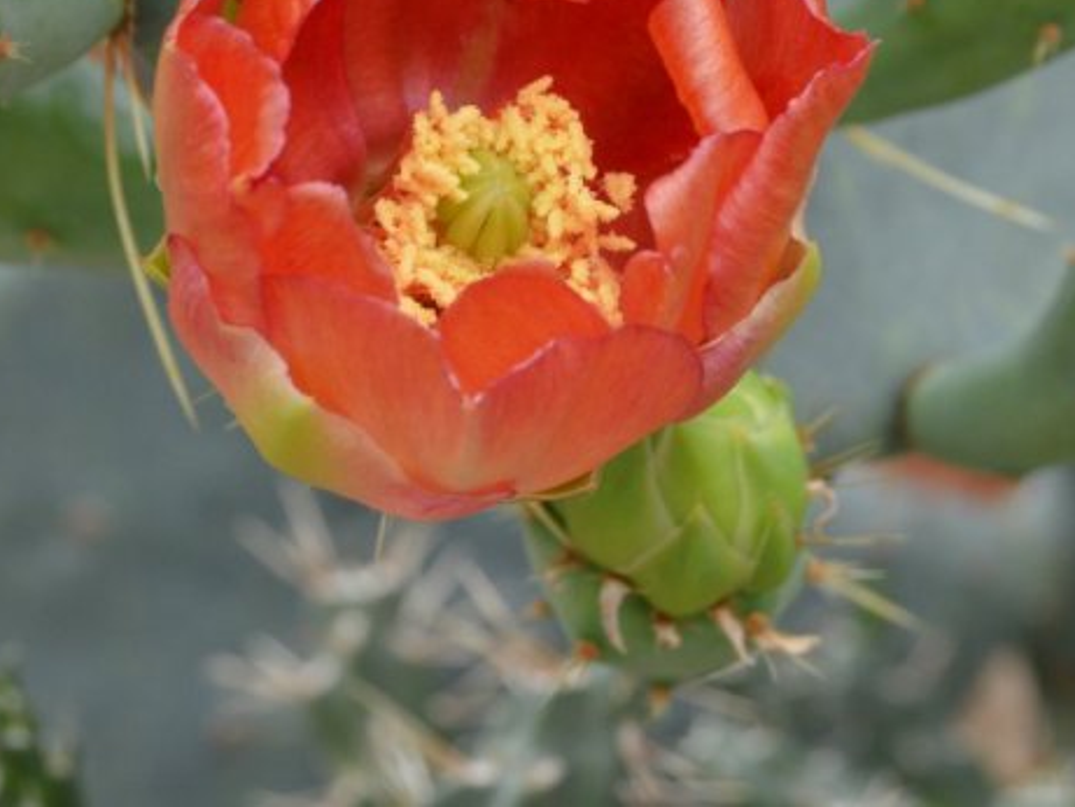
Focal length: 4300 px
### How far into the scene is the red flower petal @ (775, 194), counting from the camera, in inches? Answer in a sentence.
The z-distance from the camera to the red flower petal @ (775, 194) is 14.1 in.

